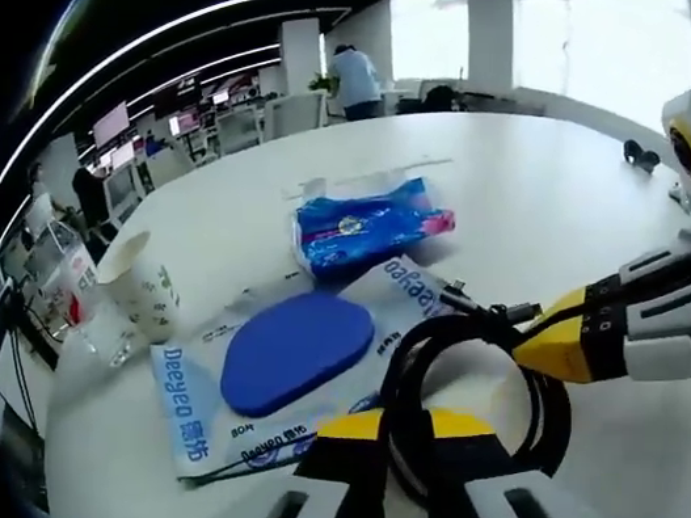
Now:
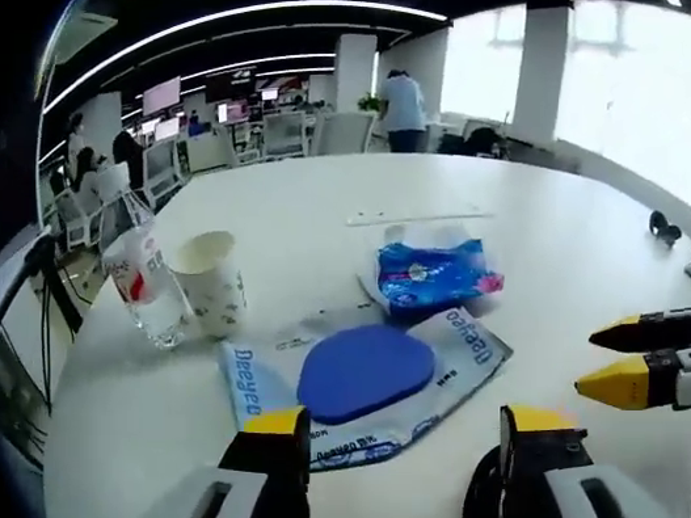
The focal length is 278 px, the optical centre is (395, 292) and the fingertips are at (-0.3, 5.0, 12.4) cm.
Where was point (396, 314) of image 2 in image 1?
[323, 276]
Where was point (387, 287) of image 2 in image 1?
[313, 249]
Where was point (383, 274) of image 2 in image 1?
[306, 236]
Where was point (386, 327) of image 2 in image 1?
[315, 294]
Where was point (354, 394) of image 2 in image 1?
[279, 377]
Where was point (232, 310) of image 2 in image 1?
[161, 310]
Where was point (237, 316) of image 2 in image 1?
[169, 315]
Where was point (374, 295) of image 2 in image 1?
[300, 261]
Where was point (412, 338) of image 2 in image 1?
[344, 302]
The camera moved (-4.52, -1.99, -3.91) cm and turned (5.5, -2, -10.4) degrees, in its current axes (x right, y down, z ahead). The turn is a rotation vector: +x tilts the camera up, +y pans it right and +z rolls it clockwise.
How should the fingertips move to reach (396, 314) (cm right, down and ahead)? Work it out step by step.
Same point in image 1: (323, 276)
Lens distortion: small
Without the rotation = (323, 276) rotated by (-5.5, 2, 10.4) degrees = (335, 291)
Disparity in x = 335 - 396 = -61 px
Pixels from centre = 335 - 395 = -60 px
Depth = (focal length * move right - pixels from centre * move ahead) / disparity = (278 * (-4.52) - (-60) * (-3.91)) / (-61) = (-1256.56 - 234.6) / (-61) = -1491.16 / (-61) = 24.4 cm
Right of the camera = (x - centre x) * depth / focal length = (396 - 395) * 24.4 / 278 = 0.1 cm
Down from the camera = (y - centre y) * depth / focal length = (314 - 292) * 24.4 / 278 = 1.9 cm
Offset = (right, down, depth) - fingertips = (0.1, 1.9, 24.4) - (-0.3, 5.0, 12.4) = (0.4, -3.1, 12.0) cm
Between the fingers? no
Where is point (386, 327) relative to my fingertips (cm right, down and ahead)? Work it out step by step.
Same point in image 1: (315, 294)
Lens distortion: small
Without the rotation = (315, 294) rotated by (-5.5, 2, 10.4) degrees = (324, 307)
Disparity in x = 324 - 386 = -62 px
Pixels from centre = 324 - 395 = -71 px
Depth = (focal length * move right - pixels from centre * move ahead) / disparity = (278 * (-4.52) - (-71) * (-3.91)) / (-62) = (-1256.56 - 277.61) / (-62) = -1534.17 / (-62) = 24.7 cm
Right of the camera = (x - centre x) * depth / focal length = (386 - 395) * 24.7 / 278 = -0.8 cm
Down from the camera = (y - centre y) * depth / focal length = (327 - 292) * 24.7 / 278 = 3.1 cm
Offset = (right, down, depth) - fingertips = (-0.8, 3.1, 24.7) - (-0.3, 5.0, 12.4) = (-0.5, -1.9, 12.3) cm
Between the fingers? no
